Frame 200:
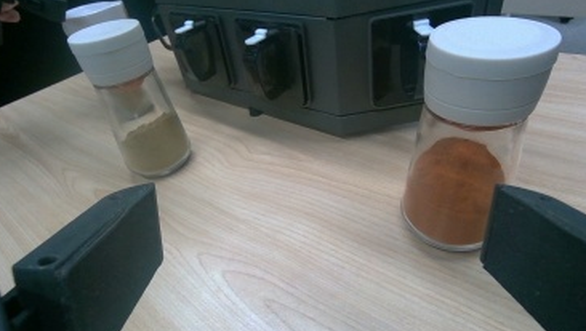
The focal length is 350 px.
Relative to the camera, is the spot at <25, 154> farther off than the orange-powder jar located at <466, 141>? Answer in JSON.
{"value": true}
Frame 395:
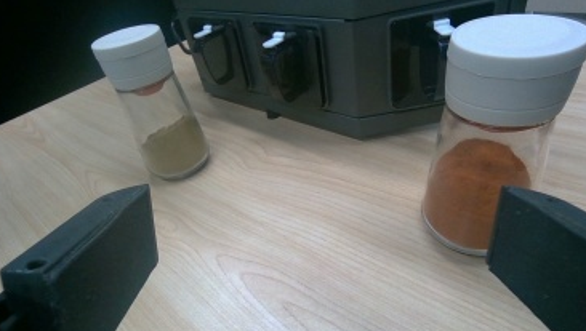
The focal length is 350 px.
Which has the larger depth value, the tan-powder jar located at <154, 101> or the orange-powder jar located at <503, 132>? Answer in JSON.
{"value": "tan-powder jar"}
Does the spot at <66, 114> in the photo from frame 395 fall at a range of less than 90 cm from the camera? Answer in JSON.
{"value": true}
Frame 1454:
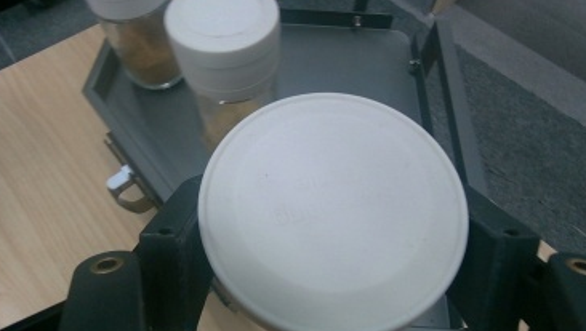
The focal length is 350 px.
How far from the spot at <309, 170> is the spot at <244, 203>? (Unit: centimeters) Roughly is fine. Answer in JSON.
{"value_cm": 2}
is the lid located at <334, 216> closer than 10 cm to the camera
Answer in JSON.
{"value": true}
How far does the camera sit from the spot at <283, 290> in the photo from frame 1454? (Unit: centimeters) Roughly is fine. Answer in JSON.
{"value_cm": 7}
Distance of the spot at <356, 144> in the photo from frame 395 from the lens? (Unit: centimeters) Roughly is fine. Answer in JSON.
{"value_cm": 39}
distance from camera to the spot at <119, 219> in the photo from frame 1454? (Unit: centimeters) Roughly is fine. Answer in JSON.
{"value_cm": 37}
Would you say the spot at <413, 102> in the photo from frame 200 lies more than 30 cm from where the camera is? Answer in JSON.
{"value": true}
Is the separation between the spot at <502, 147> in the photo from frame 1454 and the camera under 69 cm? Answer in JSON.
{"value": false}
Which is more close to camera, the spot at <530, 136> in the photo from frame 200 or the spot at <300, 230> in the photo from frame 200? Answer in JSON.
{"value": "spot at <300, 230> in the photo from frame 200"}
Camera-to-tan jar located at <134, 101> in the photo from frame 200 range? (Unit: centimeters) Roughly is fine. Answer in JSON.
{"value_cm": 32}
